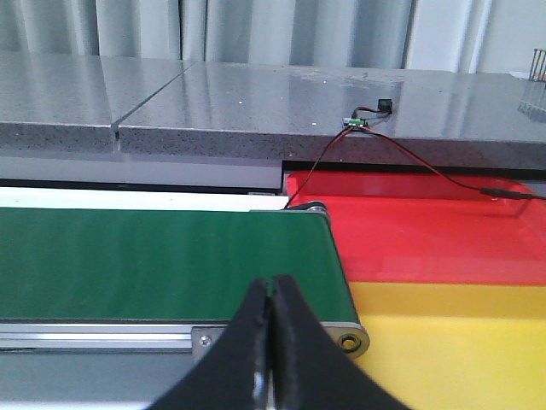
Q1. Which way must the camera pan, left or right, for the red tray seen at (404, 226) to leave the frame without ever passing the middle?
A1. left

Q2. After a quarter turn to the left, which edge would the yellow tray seen at (454, 346) be closer to, the top or bottom?
A2. top

